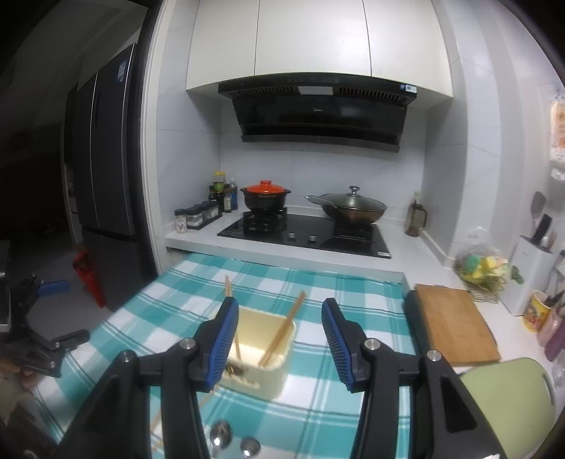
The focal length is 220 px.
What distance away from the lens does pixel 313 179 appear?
1221 millimetres

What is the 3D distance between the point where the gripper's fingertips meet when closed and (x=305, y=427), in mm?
335

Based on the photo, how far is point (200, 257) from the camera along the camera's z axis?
2.847 ft

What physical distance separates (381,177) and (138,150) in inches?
48.62

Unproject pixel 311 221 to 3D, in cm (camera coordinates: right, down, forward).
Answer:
(17.8, -12.4, 116.0)

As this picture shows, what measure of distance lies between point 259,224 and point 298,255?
31.2cm

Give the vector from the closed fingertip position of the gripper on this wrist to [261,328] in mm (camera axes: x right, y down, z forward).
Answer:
(-38, 139, 297)

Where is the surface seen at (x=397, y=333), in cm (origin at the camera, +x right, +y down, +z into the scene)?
(32.4, 24.3, 49.4)

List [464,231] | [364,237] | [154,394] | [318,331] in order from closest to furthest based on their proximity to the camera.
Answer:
[154,394] → [318,331] → [464,231] → [364,237]

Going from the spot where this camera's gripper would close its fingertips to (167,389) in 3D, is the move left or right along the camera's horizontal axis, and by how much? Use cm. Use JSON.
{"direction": "left", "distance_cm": 3.7}

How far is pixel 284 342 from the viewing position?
380mm

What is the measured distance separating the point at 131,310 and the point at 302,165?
1.113 m

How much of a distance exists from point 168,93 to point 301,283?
39.76 inches

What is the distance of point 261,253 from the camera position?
809 mm

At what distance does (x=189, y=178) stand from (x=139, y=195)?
1.050 feet

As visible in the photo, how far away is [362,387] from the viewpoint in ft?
0.207

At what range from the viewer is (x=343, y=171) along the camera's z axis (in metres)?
1.154

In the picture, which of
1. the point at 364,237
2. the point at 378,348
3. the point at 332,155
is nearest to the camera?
the point at 378,348

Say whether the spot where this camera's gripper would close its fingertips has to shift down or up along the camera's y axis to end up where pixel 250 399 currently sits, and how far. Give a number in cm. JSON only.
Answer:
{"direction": "down", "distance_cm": 26.5}

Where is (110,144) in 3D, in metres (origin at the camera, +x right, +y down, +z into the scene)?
(-0.861, -0.509, 0.768)

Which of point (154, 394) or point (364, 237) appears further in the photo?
point (364, 237)

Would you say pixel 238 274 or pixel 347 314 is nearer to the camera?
pixel 347 314

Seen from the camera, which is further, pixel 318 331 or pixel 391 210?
pixel 391 210

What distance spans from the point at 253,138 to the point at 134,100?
0.722 metres

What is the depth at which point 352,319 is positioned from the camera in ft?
1.823

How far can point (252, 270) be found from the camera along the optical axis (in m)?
0.788

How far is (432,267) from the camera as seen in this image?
27.79 inches
